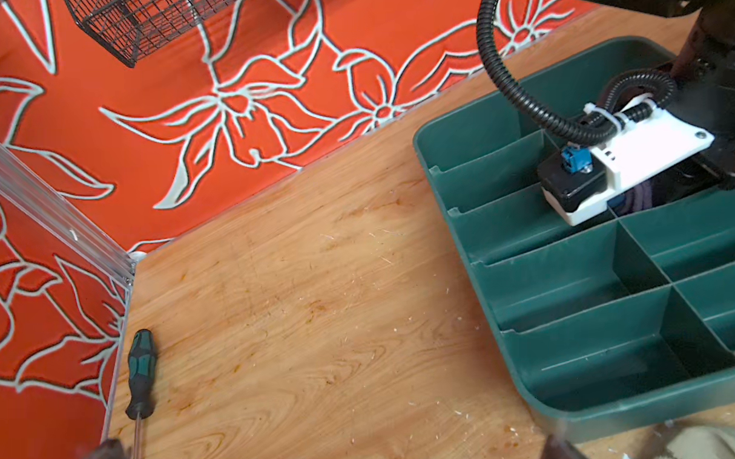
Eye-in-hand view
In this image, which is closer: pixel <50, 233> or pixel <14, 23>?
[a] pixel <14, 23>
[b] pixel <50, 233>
[a]
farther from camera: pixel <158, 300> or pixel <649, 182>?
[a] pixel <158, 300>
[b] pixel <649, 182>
[a]
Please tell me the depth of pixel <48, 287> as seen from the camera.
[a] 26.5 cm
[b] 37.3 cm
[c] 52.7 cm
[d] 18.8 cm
[c]
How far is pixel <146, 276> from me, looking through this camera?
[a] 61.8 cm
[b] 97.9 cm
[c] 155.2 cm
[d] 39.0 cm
[a]
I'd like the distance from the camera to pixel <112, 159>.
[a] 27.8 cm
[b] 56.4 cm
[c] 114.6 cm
[b]
